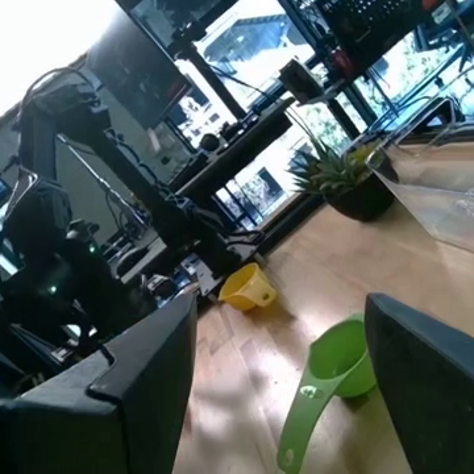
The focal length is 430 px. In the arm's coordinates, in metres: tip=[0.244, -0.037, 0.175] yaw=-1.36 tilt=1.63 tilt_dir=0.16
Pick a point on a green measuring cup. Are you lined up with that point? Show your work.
Green measuring cup: pixel (346, 375)
Where the gripper would land if it went straight down: below the image
Gap right in the image ≈ -0.037 m
Gap up in the image ≈ 0.184 m
Image right, in the arm's axes = (cos(yaw), sin(yaw)) = (cos(-1.36), sin(-1.36)) = (0.209, -0.978)
Image up, in the arm's axes = (-sin(yaw), cos(yaw)) = (0.978, 0.209)
Move = gap right * image right + gap up * image up = -0.037 * (0.209, -0.978) + 0.184 * (0.978, 0.209) = (0.172, 0.075) m
Target = tip + move = (0.244, -0.037) + (0.172, 0.075) = (0.416, 0.038) m
Distance to move = sqrt(0.172^2 + 0.075^2) = 0.188 m
Lined up (within 0.02 m)? 0.188 >= 0.02, so no
